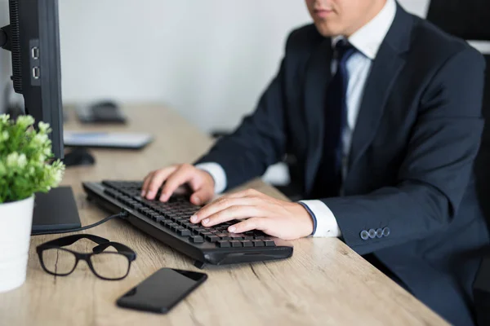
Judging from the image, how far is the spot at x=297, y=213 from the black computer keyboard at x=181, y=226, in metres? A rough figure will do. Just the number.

0.2

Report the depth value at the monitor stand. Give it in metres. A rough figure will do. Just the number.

1.5

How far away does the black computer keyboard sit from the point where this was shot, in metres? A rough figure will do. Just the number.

1.4

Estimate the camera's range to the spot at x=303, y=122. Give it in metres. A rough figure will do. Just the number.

2.0

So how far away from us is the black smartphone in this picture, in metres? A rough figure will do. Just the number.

1.3

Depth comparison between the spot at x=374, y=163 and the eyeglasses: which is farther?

spot at x=374, y=163

